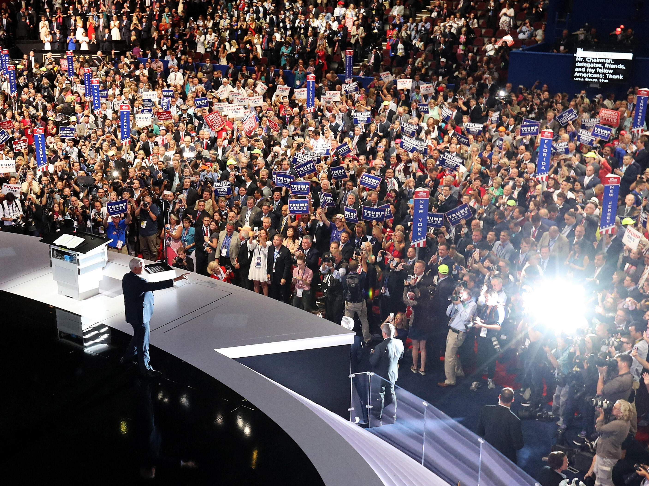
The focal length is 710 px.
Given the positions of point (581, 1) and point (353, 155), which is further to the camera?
point (581, 1)

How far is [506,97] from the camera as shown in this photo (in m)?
17.3

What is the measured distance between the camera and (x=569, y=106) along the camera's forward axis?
1564cm

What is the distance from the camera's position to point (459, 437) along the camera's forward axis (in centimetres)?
623

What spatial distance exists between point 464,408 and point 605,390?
1.85m

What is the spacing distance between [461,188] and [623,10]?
1125 centimetres

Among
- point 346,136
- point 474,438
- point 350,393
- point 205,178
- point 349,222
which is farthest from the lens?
point 346,136

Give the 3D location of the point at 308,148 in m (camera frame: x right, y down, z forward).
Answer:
(-0.34, -1.97, 14.85)

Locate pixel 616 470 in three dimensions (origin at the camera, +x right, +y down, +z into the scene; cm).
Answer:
(281, 219, 679)

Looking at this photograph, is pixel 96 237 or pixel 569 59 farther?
pixel 569 59

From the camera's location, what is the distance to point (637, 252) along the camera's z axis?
9204 mm

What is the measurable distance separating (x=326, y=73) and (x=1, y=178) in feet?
35.7

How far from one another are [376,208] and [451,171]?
3134 millimetres

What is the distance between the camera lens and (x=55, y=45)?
29004 mm

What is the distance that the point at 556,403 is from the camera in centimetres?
821

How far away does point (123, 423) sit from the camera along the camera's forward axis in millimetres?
6038

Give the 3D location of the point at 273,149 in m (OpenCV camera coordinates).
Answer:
(-1.11, -2.05, 15.64)

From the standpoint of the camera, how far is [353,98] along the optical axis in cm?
1915

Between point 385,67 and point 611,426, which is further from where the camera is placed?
point 385,67

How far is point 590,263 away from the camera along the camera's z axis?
31.7ft

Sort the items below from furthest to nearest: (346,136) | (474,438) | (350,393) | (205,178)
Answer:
(346,136)
(205,178)
(350,393)
(474,438)

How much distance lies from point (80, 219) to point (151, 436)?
7411 mm

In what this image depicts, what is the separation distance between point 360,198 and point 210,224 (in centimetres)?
268
